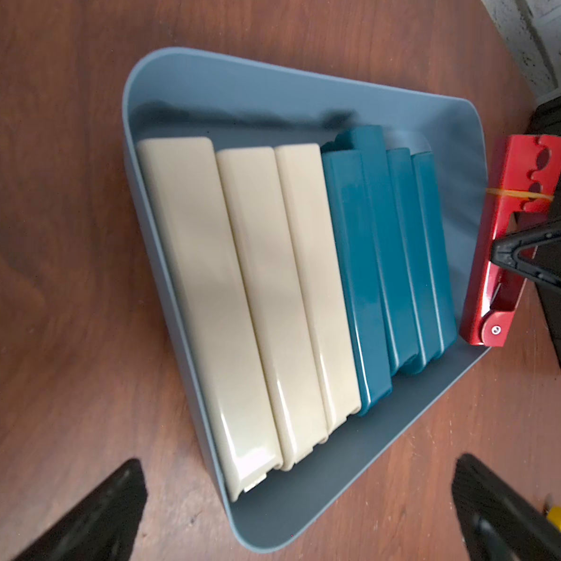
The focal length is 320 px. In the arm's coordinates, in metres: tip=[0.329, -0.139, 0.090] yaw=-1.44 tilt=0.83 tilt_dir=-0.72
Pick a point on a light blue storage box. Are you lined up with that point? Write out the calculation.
Light blue storage box: at (242, 102)
Spot straight below the gripper: (236, 418)
Gap right in the picture ≈ 0.010 m
Gap up in the picture ≈ 0.134 m
Picture right, in the arm's axes = (cos(yaw), sin(yaw)) = (cos(-1.44), sin(-1.44)) = (0.130, -0.991)
Picture up, in the arm's axes = (-sin(yaw), cos(yaw)) = (0.991, 0.130)
Move = gap right × picture right + gap up × picture up = 0.010 × (0.130, -0.991) + 0.134 × (0.991, 0.130) = (0.134, 0.008) m
Target = tip + move = (0.329, -0.139) + (0.134, 0.008) = (0.463, -0.131) m
Length of the move = √(0.134² + 0.008²) = 0.134 m
Lined up (within 0.02 m)? 0.134 ≥ 0.02, so no
